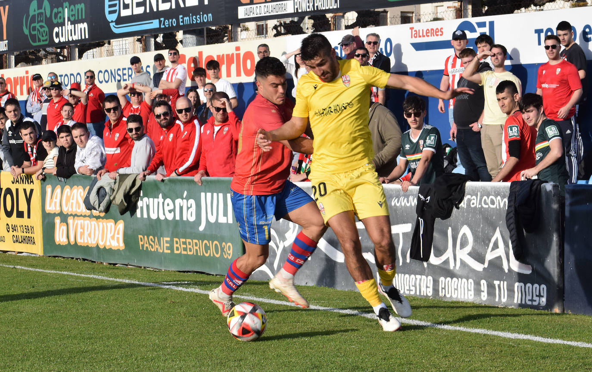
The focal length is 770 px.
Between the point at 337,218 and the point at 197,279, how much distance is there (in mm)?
4157

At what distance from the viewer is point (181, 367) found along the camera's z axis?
17.5 ft

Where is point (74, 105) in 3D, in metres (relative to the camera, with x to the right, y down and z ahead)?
(-4.99, -1.80, 17.25)

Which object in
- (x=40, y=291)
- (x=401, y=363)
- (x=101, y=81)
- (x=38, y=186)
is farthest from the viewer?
(x=101, y=81)

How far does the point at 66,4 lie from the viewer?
67.2 ft

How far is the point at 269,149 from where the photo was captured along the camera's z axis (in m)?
6.34

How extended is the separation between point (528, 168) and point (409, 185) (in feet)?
4.55

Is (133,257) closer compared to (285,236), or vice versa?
(285,236)

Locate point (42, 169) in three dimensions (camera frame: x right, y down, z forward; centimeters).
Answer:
(-436, -28, 1316)

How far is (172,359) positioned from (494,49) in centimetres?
705

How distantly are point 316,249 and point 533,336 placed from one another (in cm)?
370

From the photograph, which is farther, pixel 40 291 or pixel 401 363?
pixel 40 291

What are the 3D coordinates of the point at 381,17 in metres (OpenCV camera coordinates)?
(1.55, -3.04, 13.83)

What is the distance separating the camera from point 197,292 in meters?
8.75

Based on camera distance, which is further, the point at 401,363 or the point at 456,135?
the point at 456,135

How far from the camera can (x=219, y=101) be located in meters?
10.5

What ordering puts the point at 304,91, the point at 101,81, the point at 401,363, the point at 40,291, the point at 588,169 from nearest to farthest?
the point at 401,363, the point at 304,91, the point at 40,291, the point at 588,169, the point at 101,81

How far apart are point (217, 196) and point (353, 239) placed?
4370 millimetres

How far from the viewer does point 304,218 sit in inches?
272

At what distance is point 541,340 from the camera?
5.91 m

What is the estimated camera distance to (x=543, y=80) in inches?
427

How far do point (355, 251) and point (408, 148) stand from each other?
3318mm

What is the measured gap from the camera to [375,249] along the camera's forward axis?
6.34 m
